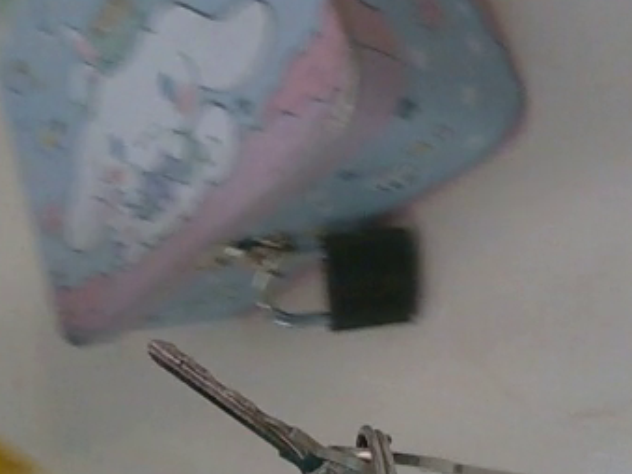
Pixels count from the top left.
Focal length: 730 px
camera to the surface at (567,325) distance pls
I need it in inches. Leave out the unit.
8.0
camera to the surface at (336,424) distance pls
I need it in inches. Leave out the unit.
10.9
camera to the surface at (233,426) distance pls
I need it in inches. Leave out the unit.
12.9
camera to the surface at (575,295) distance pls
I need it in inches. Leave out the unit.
7.9
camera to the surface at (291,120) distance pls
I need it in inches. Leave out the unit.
6.9
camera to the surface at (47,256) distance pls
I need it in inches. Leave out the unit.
11.1
